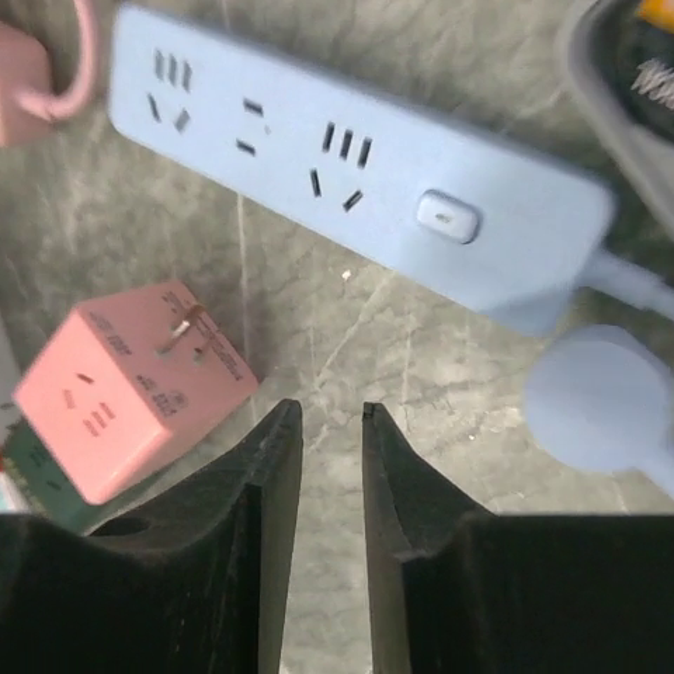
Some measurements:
Which side of the frame, right or left, is free of the pink plug seen at [138, 379]?
[A] left [B] right
B
Sorting the image centre and the pink plug seen at [138, 379] by x descending, which comes first, the object or the centre?
[A] the centre [B] the object
A
